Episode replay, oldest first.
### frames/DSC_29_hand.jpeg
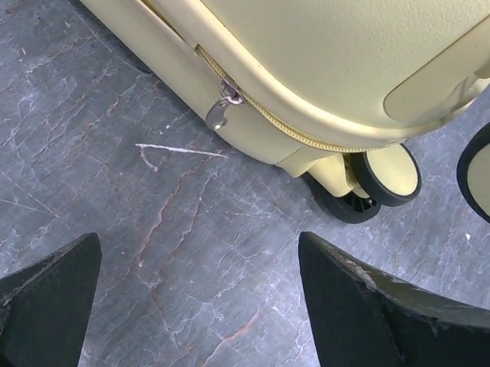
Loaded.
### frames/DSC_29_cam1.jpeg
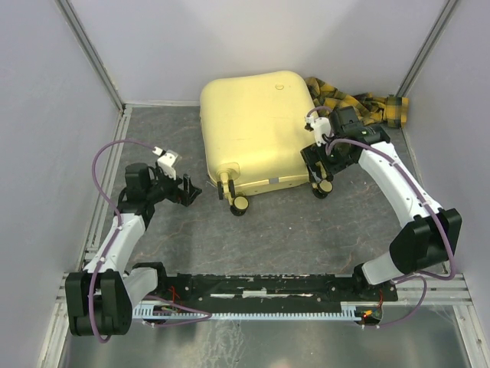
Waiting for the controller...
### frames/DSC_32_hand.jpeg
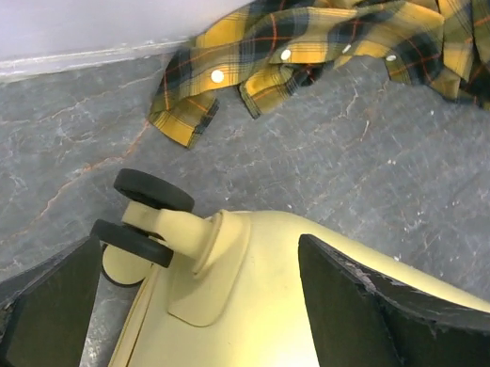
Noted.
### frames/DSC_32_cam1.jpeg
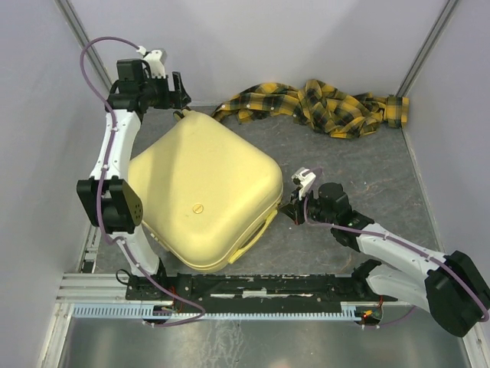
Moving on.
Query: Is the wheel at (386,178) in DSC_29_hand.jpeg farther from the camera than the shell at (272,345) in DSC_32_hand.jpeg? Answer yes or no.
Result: Yes.
